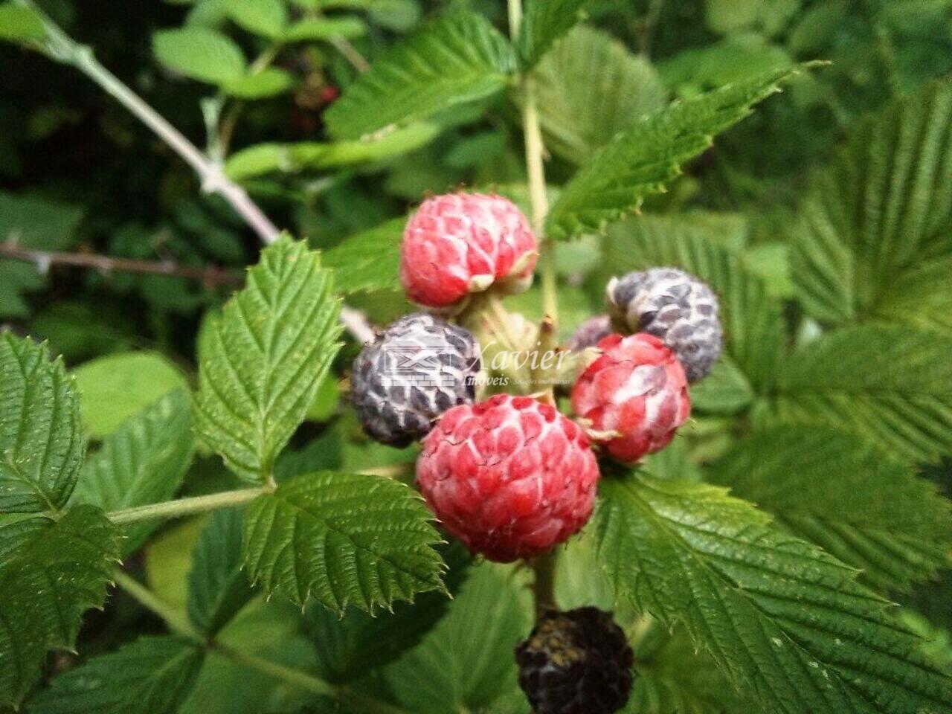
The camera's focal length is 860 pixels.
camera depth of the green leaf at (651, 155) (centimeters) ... 8
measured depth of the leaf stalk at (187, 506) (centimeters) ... 7
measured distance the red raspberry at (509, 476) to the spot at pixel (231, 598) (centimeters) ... 4
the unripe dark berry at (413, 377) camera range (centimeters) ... 7
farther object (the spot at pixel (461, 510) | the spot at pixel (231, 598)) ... spot at pixel (231, 598)
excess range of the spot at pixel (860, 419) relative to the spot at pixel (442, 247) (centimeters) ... 2
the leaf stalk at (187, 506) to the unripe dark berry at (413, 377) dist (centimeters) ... 2
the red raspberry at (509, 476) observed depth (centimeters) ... 7
